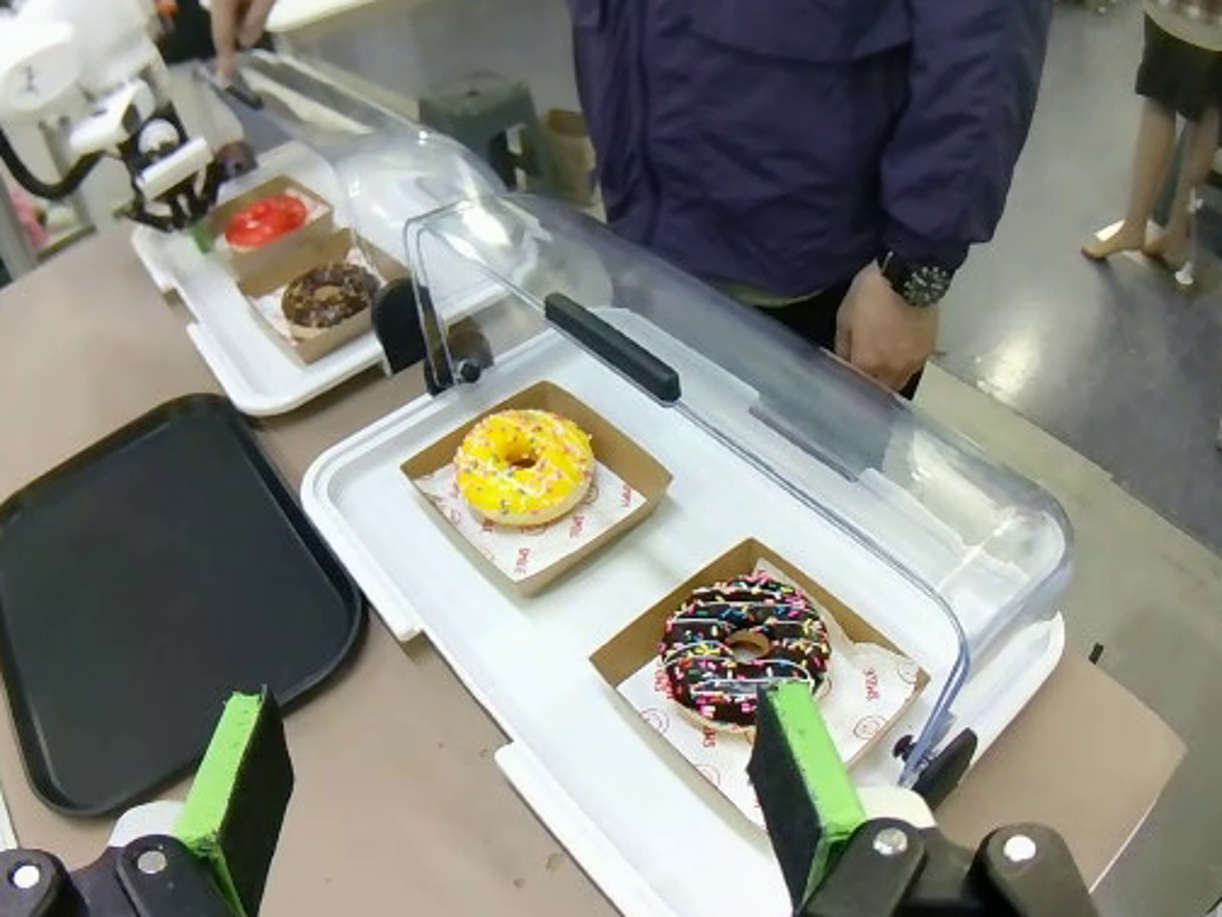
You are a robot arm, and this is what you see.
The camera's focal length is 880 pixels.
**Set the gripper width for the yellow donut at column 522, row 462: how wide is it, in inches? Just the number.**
3.6

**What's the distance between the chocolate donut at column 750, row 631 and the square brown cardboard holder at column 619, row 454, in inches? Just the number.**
6.9

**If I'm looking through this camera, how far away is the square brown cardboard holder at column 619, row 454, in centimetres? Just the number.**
59.9

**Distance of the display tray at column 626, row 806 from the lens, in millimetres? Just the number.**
437

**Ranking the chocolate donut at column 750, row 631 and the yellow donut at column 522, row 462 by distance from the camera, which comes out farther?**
yellow donut

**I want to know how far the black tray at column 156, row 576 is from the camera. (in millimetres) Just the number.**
594

